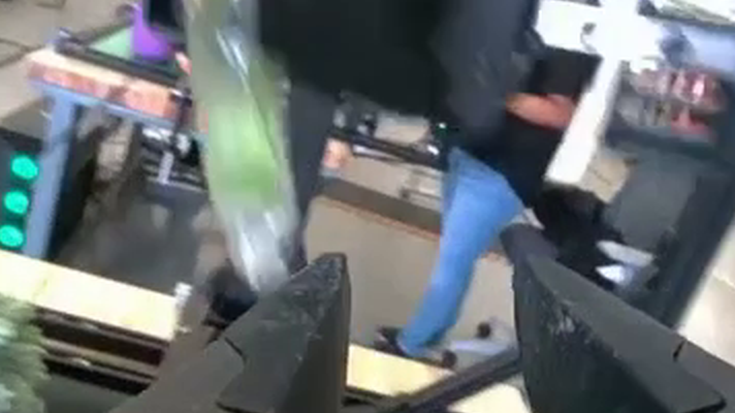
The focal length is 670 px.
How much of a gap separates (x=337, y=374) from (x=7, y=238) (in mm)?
2243

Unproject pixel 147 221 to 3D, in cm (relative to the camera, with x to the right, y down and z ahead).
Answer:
(-85.7, 5.8, 262.8)

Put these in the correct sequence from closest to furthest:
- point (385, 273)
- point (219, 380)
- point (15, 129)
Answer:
point (219, 380) < point (15, 129) < point (385, 273)

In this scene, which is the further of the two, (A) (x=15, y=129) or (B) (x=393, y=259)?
(B) (x=393, y=259)

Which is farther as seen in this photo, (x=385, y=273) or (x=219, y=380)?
(x=385, y=273)

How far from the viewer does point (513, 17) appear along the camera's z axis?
0.164m

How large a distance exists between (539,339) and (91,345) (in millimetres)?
629

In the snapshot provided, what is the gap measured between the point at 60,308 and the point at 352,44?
2.073 ft

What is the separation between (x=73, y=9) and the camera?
5037 mm

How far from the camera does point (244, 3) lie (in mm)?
121

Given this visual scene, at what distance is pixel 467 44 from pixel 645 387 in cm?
11.6

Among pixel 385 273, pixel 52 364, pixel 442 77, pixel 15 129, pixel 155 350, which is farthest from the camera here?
pixel 385 273

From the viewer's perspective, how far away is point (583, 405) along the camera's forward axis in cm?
8.0

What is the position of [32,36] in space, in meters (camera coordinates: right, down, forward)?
(-2.297, -1.169, 4.539)

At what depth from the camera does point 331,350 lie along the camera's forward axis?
0.082 m

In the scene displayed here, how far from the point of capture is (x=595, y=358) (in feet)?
0.251

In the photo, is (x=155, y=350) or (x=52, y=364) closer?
(x=52, y=364)

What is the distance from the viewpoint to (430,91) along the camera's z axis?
0.173m

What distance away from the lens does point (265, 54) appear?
129 mm

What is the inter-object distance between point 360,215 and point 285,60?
3690mm

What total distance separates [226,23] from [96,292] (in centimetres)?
67.8

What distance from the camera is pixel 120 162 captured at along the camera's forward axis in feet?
8.830

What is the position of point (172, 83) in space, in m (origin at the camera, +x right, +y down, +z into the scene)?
(-0.506, -0.320, 1.731)
